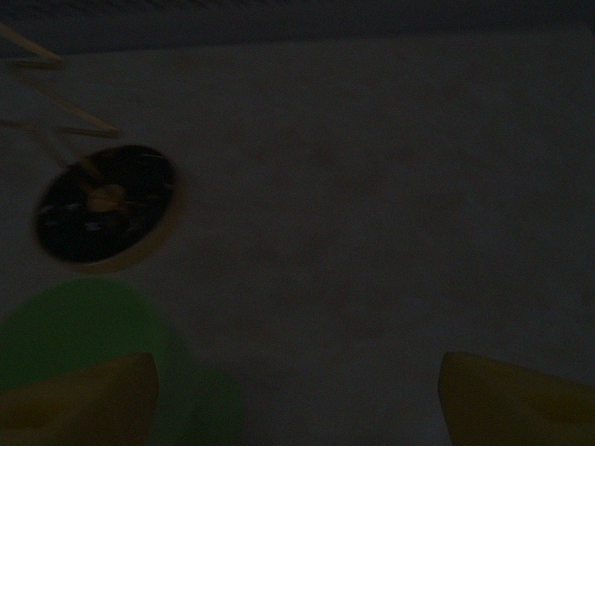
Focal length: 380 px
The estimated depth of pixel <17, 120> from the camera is 50.9 centimetres.
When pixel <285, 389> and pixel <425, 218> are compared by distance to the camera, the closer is pixel <285, 389>.
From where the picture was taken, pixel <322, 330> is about 31.2 centimetres away.
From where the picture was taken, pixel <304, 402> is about 28.3 centimetres away.
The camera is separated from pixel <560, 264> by 32.2 centimetres.
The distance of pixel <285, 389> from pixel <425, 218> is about 19.9 centimetres.
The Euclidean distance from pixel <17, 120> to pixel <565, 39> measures 72.8 centimetres.
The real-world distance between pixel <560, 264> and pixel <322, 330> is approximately 21.2 centimetres.
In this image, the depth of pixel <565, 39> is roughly 48.4 centimetres.
